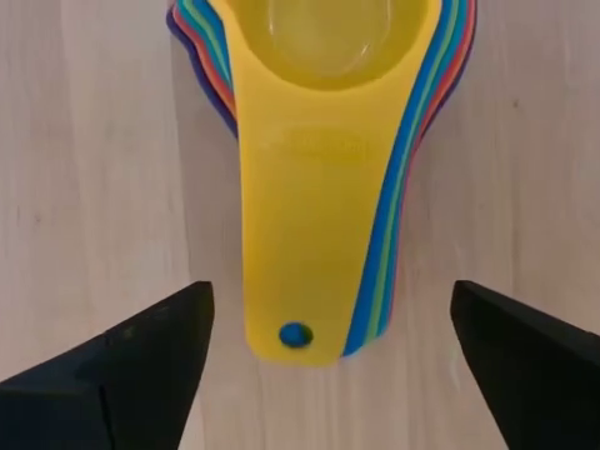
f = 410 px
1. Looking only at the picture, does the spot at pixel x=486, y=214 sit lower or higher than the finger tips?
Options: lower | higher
higher
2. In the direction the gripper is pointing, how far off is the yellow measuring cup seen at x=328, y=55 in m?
0.018 m.
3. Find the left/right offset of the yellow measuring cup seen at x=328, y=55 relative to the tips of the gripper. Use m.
0.004 m left.
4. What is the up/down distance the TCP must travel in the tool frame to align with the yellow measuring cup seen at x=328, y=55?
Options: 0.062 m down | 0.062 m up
0.062 m up
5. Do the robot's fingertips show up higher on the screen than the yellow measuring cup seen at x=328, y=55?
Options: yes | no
no
